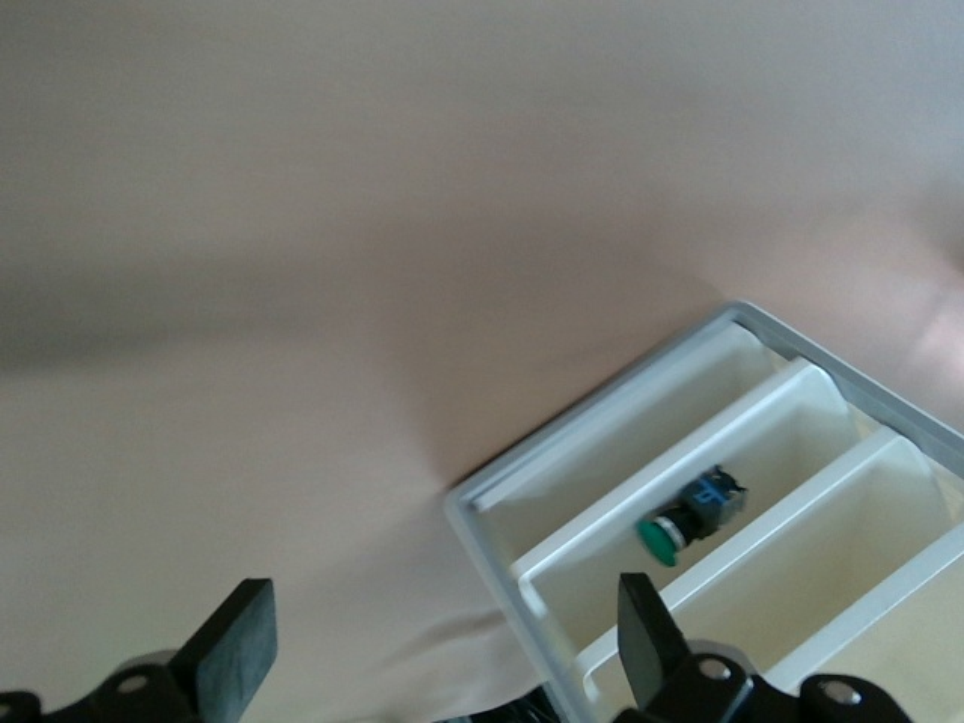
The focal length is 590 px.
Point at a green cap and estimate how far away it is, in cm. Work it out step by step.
Location: (651, 533)
Edges: (639, 522), (676, 559)
Size in the image = sqrt((676 - 639)^2 + (559 - 522)^2) = 52 px
Actual size ≈ 3.4 cm
Distance = focal length * actual size / size in the image = 590 * 3.4 / 52 = 38.6 cm
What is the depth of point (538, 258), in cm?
35.8
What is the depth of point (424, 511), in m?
0.454
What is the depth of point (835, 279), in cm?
52.5
